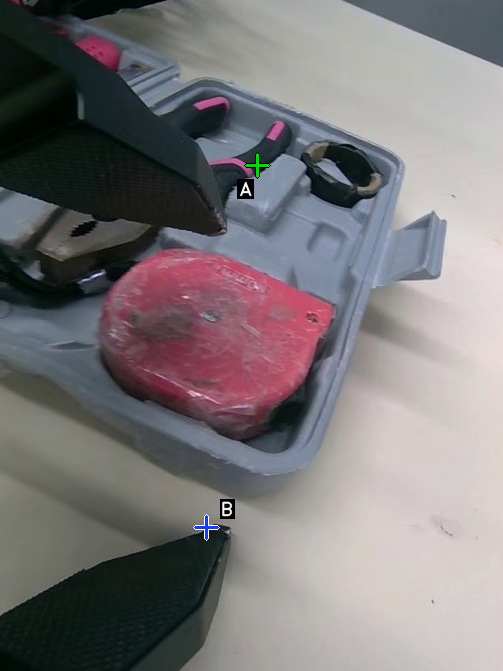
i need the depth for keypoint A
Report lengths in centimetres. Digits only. 18.7
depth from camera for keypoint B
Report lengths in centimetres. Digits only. 10.1
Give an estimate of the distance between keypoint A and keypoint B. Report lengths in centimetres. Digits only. 14.7
